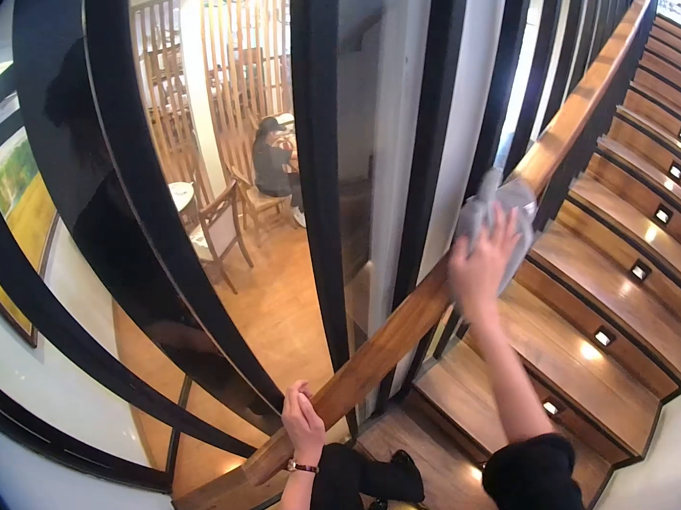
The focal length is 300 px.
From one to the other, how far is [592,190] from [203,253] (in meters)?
2.85

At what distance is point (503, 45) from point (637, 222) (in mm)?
1321

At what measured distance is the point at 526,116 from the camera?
45.5 cm

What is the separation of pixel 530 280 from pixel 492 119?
0.92 metres

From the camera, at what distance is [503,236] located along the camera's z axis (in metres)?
0.41

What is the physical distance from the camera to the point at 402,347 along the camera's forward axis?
1.479 ft

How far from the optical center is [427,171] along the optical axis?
13.83 inches

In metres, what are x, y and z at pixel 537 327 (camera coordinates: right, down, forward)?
(0.797, 0.308, 1.005)

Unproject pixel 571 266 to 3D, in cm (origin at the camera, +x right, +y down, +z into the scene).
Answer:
(92.9, 5.2, 94.6)

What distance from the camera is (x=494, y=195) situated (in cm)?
42.7

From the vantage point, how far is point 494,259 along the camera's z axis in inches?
15.69

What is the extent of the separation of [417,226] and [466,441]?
1.05 m

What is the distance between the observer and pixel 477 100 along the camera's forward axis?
15.09 inches

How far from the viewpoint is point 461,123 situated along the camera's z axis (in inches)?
16.68

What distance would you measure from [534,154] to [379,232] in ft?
1.07

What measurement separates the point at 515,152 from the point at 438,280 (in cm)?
32.6

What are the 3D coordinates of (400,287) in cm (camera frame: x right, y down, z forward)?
(10.7, 5.8, 52.7)

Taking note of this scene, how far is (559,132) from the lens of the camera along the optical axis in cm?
42.6
